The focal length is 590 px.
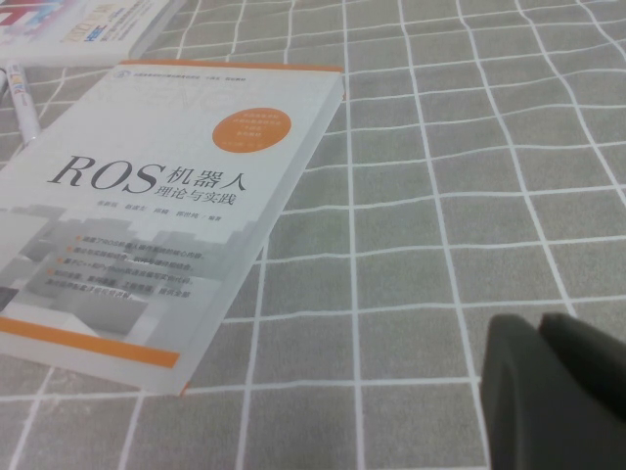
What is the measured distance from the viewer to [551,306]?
0.247m

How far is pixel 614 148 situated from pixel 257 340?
212 millimetres

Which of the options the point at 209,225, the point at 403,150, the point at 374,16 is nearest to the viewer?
the point at 209,225

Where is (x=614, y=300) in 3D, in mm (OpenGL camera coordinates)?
(127, -24, -244)

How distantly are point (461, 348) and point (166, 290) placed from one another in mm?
128

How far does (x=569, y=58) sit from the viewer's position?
383 millimetres

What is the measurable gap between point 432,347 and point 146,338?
0.118 metres

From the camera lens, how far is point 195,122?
1.189 feet

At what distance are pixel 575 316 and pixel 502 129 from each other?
137 mm

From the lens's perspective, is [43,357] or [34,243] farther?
[34,243]

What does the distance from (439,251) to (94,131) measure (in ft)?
0.737

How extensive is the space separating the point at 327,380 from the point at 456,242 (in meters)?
0.095

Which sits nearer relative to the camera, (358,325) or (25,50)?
(358,325)

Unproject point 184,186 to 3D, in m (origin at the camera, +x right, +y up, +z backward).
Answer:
(-0.064, 0.029, -0.315)

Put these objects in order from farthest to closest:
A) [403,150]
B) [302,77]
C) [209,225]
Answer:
1. [302,77]
2. [403,150]
3. [209,225]

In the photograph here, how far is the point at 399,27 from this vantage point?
45.0cm

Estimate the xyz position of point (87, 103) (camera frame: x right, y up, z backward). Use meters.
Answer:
(-0.145, 0.093, -0.398)

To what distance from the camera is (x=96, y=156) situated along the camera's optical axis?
348 millimetres

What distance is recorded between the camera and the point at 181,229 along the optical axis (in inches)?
11.39

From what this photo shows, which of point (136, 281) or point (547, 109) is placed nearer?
point (136, 281)

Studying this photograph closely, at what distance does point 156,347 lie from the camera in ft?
0.791

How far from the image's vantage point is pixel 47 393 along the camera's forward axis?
25.5 cm

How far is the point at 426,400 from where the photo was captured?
0.225 m
